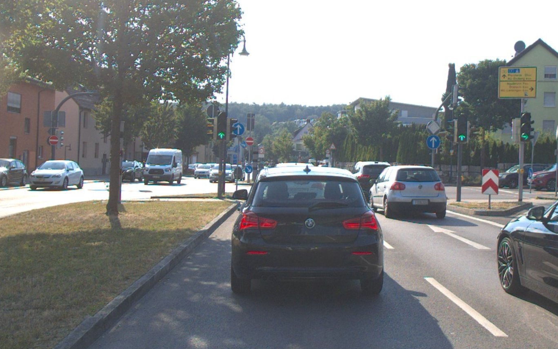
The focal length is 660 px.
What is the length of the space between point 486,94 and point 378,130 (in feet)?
39.7

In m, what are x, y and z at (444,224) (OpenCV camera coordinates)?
(4.18, 1.20, 16.64)

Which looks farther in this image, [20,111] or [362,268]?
[20,111]

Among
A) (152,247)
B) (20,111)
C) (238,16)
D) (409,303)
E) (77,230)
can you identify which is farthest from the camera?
(20,111)

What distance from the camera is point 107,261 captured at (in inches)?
356

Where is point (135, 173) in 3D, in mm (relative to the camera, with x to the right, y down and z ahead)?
(-11206, -66, 51877)

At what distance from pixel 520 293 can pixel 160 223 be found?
9111 millimetres

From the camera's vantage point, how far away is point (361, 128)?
60452 mm

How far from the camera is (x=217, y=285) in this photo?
8.23 meters

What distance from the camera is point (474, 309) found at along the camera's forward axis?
695 centimetres

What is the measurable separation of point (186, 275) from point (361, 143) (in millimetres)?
53445

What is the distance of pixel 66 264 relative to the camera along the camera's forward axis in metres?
8.86

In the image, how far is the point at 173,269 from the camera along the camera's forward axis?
9.26 m

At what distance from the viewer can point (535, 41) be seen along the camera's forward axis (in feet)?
221

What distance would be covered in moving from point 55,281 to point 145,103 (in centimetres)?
972

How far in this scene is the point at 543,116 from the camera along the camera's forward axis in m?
67.3

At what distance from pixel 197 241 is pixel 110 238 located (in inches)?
62.1

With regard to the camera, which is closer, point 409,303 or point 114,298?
point 114,298

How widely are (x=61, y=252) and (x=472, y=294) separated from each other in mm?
6078

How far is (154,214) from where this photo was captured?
18045 millimetres

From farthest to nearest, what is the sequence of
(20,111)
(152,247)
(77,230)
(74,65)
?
(20,111) > (74,65) > (77,230) > (152,247)

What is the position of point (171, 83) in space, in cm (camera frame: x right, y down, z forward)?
(-290, -234, 1779)

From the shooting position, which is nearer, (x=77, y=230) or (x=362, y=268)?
(x=362, y=268)
